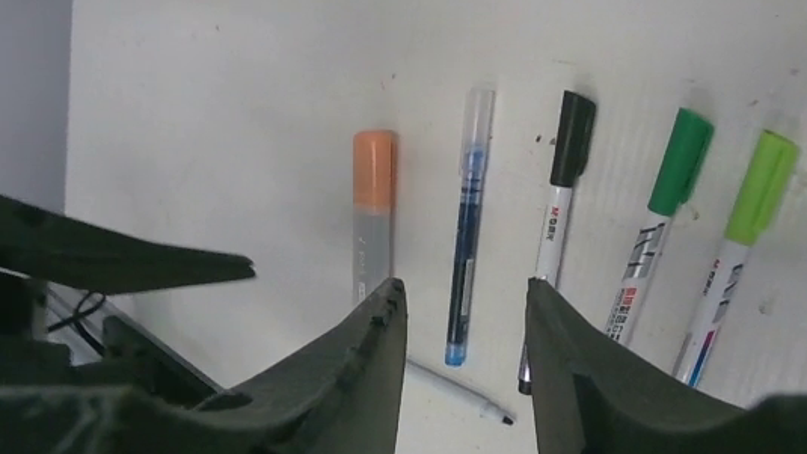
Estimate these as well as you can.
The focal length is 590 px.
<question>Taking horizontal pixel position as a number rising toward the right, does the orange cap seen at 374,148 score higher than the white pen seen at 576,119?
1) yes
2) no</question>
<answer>2)</answer>
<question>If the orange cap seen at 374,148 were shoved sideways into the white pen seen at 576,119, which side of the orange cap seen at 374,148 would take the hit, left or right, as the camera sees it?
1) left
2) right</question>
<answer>2)</answer>
